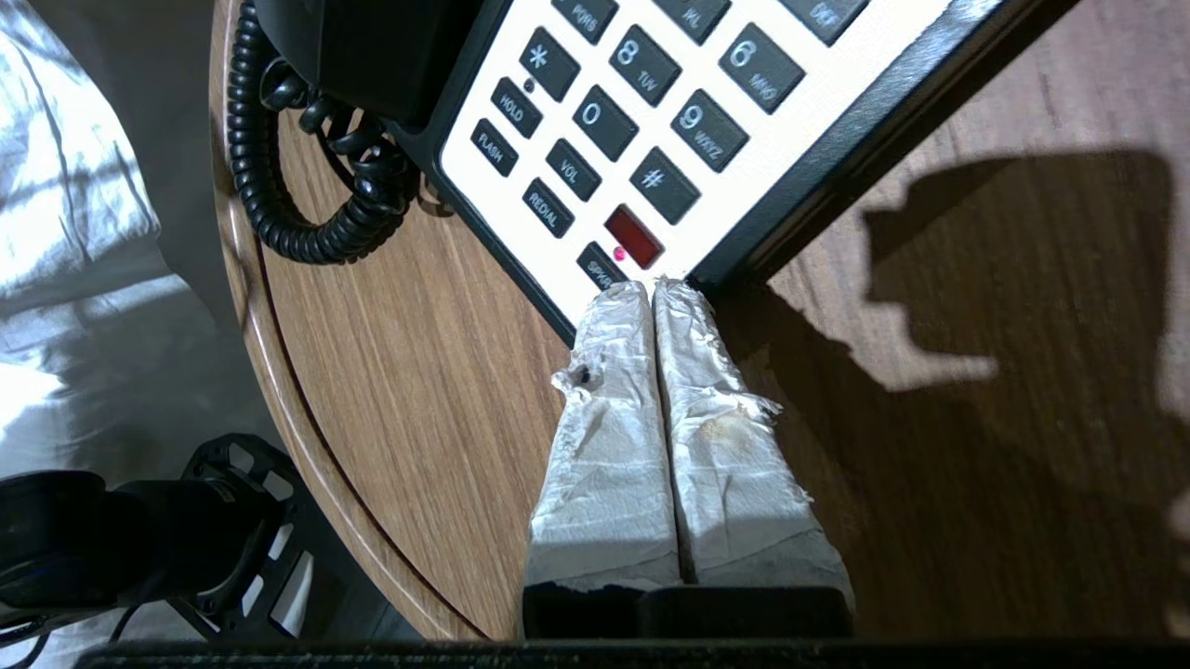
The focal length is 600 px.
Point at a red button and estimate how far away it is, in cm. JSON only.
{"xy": [634, 235], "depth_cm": 13.9}
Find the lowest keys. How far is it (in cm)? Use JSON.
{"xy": [605, 124], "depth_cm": 13.5}
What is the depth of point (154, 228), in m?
0.414
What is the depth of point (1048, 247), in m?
0.131
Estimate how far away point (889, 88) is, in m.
0.103
